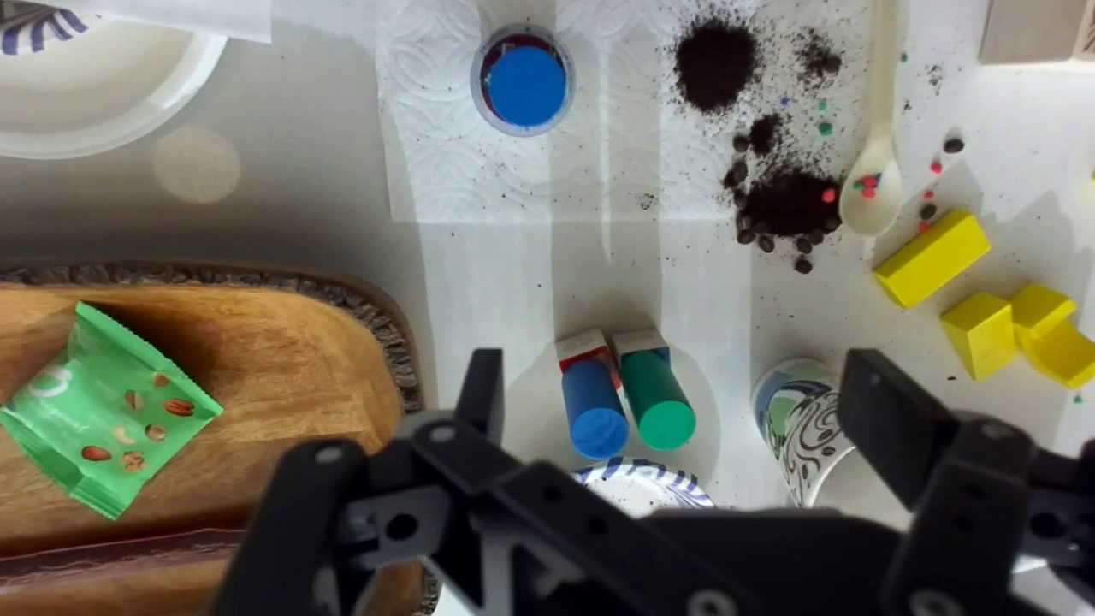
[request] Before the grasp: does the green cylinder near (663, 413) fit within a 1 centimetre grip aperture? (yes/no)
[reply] No
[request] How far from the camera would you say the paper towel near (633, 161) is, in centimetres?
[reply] 35.3 centimetres
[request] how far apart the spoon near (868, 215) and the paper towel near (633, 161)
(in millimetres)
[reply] 143 millimetres
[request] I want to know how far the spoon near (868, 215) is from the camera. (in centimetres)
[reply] 36.8 centimetres
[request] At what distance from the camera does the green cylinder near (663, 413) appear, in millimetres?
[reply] 307 millimetres
